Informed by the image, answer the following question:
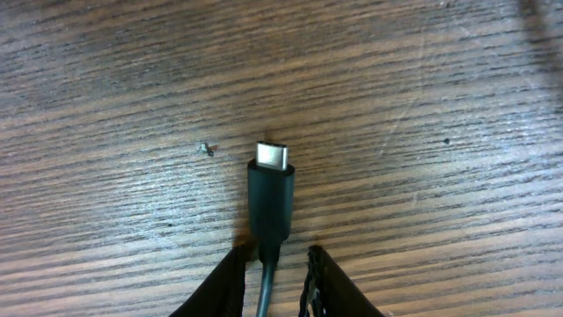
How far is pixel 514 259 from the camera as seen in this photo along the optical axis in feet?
0.308

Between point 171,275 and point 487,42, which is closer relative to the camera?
point 487,42

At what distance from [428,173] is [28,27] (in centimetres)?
10.4

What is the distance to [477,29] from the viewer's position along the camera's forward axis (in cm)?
6.1

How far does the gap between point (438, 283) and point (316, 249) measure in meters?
0.049

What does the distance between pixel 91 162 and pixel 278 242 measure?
58mm

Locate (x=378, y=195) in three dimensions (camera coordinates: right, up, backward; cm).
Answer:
(2.9, -1.1, -8.3)

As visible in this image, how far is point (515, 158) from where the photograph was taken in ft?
0.250

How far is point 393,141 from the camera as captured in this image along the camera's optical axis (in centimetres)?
7.5

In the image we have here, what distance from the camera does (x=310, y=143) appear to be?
7.5cm

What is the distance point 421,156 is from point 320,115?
0.099 ft

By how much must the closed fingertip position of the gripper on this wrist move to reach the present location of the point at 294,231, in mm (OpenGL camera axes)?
(5, 12, 5)

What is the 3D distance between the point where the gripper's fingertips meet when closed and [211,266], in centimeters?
2.4

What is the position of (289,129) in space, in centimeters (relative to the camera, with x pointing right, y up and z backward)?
(0.3, 0.7, -7.3)

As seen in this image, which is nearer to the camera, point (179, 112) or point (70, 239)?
point (179, 112)

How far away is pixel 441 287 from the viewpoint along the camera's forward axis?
10.1 cm

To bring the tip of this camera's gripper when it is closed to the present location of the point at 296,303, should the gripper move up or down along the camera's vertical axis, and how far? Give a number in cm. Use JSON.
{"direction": "down", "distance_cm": 2.0}

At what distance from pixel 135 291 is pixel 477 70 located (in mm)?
129

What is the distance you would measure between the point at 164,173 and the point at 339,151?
1.93 inches

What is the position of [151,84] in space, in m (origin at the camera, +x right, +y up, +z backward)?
(-0.031, 0.018, -0.069)

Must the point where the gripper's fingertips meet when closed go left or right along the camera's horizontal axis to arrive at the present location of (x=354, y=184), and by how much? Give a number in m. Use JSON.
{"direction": "right", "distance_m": 0.022}

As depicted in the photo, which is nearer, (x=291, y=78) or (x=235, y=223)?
(x=291, y=78)

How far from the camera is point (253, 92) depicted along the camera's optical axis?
6.9 centimetres

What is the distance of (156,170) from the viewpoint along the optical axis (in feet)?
0.263

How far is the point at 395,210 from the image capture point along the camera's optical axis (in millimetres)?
85
